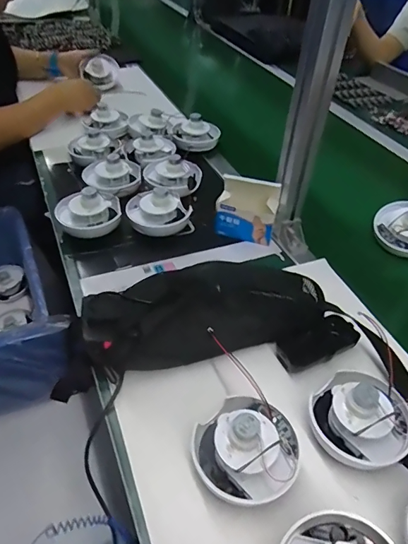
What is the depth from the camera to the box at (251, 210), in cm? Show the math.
Edges: (252, 178), (239, 240)
Actual span parallel to the image plane ≈ 10.5 cm
Span in pixels = √((252 - 239)² + (240 - 178)²) = 63 px
Focal length ≈ 430 px
Distance = focal length · actual span / span in pixels = 430 · 10.5 / 63 = 71.7 cm
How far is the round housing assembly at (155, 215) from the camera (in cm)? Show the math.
Edges: (125, 211), (193, 211)
Actual span parallel to the image plane ≈ 11.7 cm
Span in pixels = 193 - 125 = 68 px
Distance = focal length · actual span / span in pixels = 430 · 11.7 / 68 = 74.0 cm
